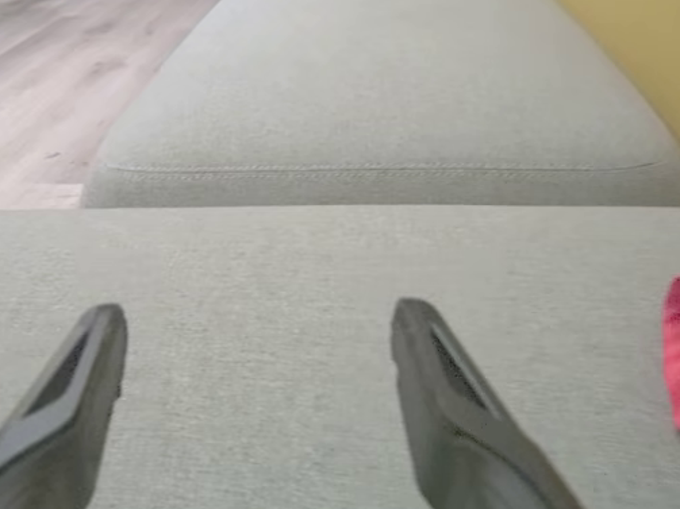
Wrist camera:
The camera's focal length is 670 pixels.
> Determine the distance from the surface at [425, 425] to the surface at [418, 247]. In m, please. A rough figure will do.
0.31 metres
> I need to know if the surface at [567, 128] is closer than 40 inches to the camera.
Yes
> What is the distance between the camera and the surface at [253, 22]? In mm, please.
886 millimetres
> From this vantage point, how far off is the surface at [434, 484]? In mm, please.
88 millimetres
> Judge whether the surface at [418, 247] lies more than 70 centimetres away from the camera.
No
